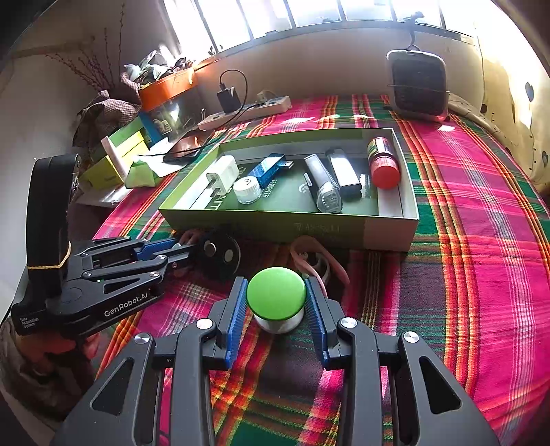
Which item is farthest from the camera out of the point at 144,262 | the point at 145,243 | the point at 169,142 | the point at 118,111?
the point at 169,142

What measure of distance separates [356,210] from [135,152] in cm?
63.9

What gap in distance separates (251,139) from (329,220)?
0.191 m

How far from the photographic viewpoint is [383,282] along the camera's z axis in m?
0.128

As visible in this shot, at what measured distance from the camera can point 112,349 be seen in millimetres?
140

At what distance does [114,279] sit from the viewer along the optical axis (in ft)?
0.355

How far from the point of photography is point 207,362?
65mm

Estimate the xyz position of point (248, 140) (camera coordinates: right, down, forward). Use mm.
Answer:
(-35, -126, 274)

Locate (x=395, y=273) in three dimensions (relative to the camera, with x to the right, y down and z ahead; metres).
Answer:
(0.086, 0.030, 0.129)

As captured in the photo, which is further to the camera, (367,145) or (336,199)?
(367,145)

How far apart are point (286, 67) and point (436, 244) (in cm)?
59.3

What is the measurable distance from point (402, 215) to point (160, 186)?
0.382 m

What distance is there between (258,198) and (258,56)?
0.544 metres

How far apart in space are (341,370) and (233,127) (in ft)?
1.649

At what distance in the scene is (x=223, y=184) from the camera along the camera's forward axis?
9.35 inches

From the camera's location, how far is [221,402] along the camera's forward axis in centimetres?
9.9

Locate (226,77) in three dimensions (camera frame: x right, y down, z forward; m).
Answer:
(-0.154, -0.506, 0.551)

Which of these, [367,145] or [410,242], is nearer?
[410,242]

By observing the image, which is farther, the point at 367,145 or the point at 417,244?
the point at 367,145

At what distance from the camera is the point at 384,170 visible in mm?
165

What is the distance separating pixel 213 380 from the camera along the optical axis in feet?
0.366

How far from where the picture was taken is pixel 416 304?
10.9 centimetres

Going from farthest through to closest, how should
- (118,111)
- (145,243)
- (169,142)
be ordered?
1. (169,142)
2. (118,111)
3. (145,243)
